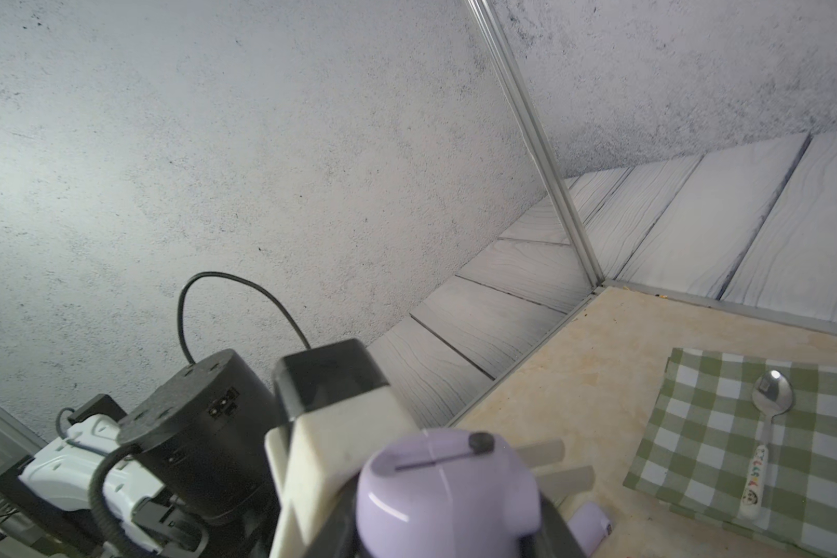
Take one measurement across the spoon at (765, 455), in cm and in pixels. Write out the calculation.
Actual span ≈ 15.9 cm
Opposite edges: (760, 512), (775, 369)
Span in the image = sqrt((775 - 760)^2 + (512 - 369)^2) = 144 px
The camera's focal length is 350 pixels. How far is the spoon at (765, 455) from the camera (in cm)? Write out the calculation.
Distance = focal length * actual span / span in the image = 350 * 15.9 / 144 = 38.6 cm
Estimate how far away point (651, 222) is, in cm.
63.6
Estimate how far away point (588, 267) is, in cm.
81.3
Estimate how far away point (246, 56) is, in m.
0.54
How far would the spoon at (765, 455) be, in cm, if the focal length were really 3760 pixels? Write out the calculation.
Distance = focal length * actual span / span in the image = 3760 * 15.9 / 144 = 415.2 cm
